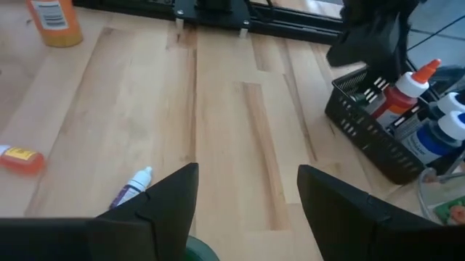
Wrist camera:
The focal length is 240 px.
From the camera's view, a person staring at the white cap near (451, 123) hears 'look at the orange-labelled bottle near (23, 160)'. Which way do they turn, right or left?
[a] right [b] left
b
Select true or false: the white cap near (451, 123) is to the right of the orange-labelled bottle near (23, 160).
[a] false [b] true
b
